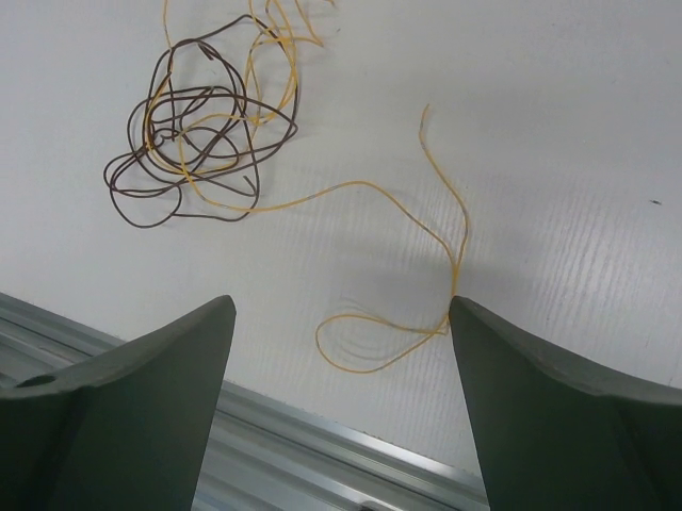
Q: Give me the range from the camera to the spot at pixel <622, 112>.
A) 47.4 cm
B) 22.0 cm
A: B) 22.0 cm
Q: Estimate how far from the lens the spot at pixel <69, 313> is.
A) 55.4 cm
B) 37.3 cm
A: B) 37.3 cm
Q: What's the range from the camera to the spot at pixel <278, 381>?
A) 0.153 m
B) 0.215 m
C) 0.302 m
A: C) 0.302 m
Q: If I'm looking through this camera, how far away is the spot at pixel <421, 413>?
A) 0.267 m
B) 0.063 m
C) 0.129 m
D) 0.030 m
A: A) 0.267 m
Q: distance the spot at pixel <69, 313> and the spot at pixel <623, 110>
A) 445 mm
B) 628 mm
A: A) 445 mm
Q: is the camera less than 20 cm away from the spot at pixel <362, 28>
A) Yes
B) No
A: B) No
